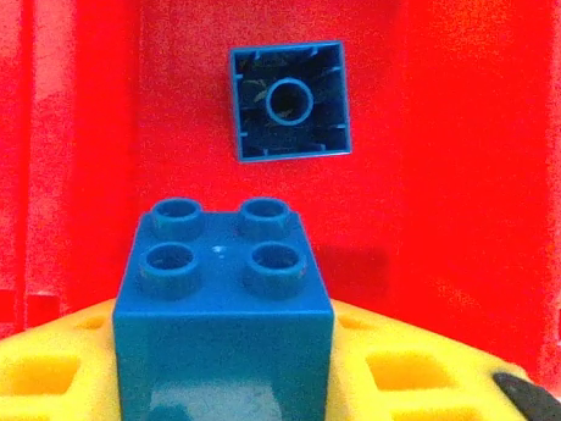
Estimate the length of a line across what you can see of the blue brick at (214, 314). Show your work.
Physical size ≈ 3.0 cm
Opposite edges: (114, 314), (332, 314)
Apparent size = 332 - 114 = 218 px
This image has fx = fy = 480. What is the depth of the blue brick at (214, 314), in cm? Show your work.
Distance = focal length * physical size / apparent size = 480 * 3.0 / 218 = 6.6 cm
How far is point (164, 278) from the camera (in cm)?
6.9
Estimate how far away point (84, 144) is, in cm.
10.8
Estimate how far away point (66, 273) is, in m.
0.10
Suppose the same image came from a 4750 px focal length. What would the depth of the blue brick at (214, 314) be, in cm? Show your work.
Distance = focal length * physical size / apparent size = 4750 * 3.0 / 218 = 65.4 cm
